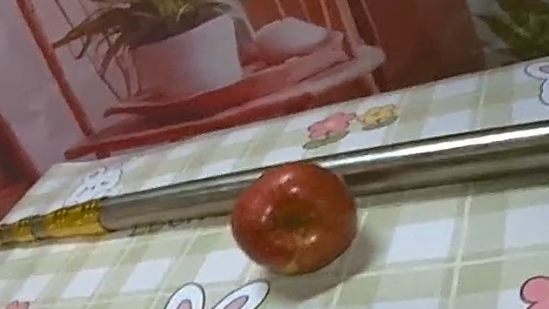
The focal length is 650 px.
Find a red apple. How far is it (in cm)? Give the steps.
Position in the image: (297, 216)
Endpoints: (255, 260), (338, 176)
Size in pixels = sqrt((338 - 255)^2 + (260 - 176)^2) = 118 px
Real size: about 6.6 cm
Distance from the camera = focal length * real size / size in pixels = 650 * 6.6 / 118 = 36.4 cm
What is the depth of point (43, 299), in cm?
50.7
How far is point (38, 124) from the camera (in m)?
0.897
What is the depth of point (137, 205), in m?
0.509
